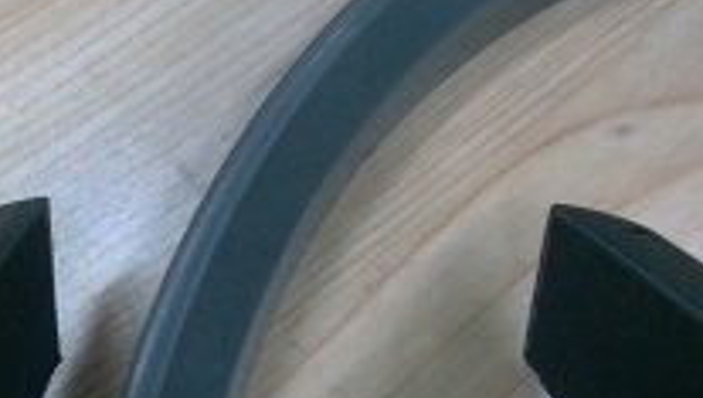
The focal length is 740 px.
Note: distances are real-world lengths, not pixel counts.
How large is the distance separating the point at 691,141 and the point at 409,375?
60 mm

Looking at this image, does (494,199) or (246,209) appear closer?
(246,209)

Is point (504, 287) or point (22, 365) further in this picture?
point (504, 287)

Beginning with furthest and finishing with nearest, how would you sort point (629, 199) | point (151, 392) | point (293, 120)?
1. point (629, 199)
2. point (293, 120)
3. point (151, 392)

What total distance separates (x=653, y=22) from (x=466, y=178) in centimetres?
4.4

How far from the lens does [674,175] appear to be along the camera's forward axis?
12.6 cm

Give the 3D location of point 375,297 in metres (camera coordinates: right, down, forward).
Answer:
(0.003, 0.015, 0.114)

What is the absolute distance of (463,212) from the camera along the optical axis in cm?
12.1

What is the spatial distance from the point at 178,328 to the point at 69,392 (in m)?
0.036

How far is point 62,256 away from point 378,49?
2.27 inches

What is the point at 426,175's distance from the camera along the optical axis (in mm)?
122

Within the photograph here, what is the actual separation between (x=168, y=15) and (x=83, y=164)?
0.031m

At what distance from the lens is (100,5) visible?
127mm

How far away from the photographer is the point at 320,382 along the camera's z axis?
0.109 m

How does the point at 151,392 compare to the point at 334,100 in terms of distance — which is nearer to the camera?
the point at 151,392

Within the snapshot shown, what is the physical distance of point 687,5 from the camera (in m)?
0.138

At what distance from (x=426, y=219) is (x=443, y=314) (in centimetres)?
1.5

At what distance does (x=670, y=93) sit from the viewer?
132 millimetres

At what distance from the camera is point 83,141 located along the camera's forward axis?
0.118 metres

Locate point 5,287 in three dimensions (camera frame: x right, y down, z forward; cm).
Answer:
(-3.7, 1.0, 7.5)

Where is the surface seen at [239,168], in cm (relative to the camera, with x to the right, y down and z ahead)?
(-1.4, -0.4, 9.3)

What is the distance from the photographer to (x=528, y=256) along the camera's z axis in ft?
0.392

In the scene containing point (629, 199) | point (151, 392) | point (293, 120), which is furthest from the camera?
point (629, 199)
